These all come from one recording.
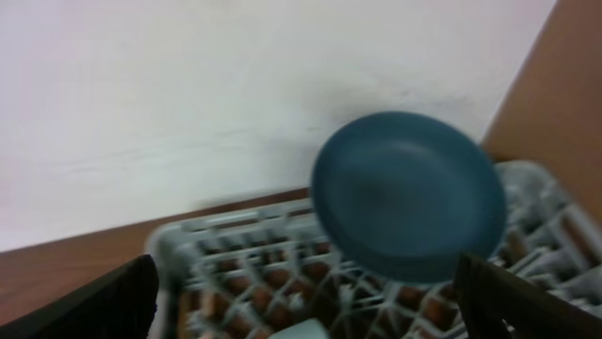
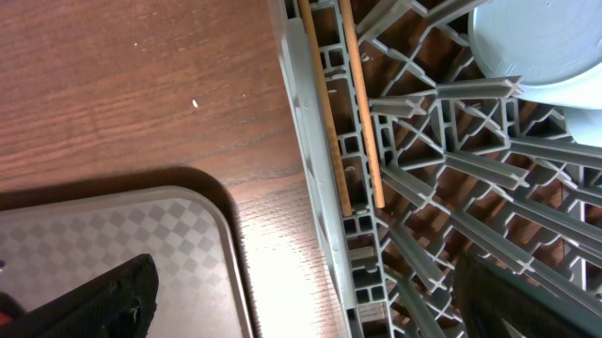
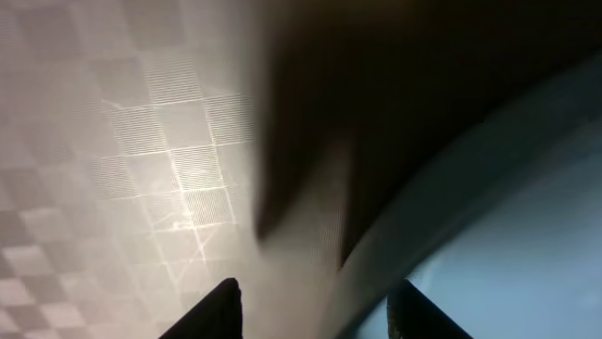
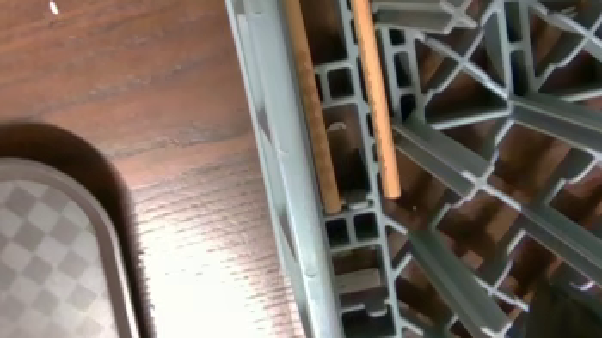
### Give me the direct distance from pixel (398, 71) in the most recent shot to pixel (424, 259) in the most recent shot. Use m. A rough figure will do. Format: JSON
{"estimate_m": 0.08}

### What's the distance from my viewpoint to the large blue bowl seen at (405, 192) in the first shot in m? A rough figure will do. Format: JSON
{"estimate_m": 0.36}

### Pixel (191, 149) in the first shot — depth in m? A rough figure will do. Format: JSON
{"estimate_m": 0.40}

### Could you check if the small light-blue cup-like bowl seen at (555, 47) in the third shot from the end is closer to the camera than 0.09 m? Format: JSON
{"estimate": false}

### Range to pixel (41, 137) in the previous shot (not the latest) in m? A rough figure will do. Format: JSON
{"estimate_m": 0.09}

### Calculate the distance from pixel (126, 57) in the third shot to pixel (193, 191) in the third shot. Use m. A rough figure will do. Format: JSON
{"estimate_m": 0.04}

